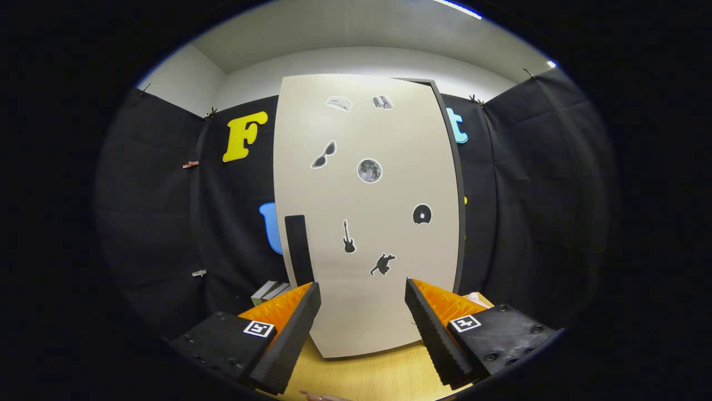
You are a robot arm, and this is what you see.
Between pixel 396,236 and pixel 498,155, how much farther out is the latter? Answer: ~63.6 cm
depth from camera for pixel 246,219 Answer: ~78.5 cm
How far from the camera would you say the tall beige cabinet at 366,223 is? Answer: ~27.4 cm
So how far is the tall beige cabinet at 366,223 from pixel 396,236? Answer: ~5.6 cm
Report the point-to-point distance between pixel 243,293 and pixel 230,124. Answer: ~113.3 cm
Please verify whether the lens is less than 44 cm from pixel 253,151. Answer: No
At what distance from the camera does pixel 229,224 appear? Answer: ~76.1 cm
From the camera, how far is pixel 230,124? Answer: ~76.4 cm
